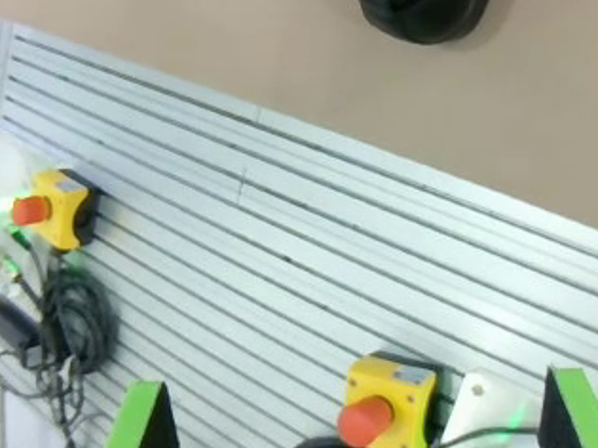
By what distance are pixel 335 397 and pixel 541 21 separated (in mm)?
443

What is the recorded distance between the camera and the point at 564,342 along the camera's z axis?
1.815 feet

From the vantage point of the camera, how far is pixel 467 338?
605 mm

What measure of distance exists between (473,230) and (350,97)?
182 millimetres

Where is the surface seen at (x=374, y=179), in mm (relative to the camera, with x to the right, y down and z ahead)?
(70, -41, 633)

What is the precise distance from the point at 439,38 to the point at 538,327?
0.287 metres

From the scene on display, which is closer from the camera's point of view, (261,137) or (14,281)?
(261,137)

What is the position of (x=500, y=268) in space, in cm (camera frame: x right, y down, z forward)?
(17.3, 3.9, 57.8)

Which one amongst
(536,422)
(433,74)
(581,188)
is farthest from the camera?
(536,422)

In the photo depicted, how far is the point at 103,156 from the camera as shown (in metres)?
0.845

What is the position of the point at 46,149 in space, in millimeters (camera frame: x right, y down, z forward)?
(-351, -101, 913)

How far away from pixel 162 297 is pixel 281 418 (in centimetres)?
20.6

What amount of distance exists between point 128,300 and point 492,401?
47.4 cm

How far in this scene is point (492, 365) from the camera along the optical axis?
59.5 cm

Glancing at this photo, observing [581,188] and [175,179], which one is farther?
[175,179]

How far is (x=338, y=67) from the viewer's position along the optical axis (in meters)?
0.483

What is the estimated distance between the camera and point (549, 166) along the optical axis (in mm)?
410

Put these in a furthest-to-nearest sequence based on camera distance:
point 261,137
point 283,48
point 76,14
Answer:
point 261,137 > point 76,14 > point 283,48

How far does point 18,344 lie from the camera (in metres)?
0.958

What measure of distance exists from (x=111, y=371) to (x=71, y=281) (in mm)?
131

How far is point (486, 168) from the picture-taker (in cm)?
43.4

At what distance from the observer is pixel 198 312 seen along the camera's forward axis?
0.789 meters

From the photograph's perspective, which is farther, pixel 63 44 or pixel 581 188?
pixel 63 44
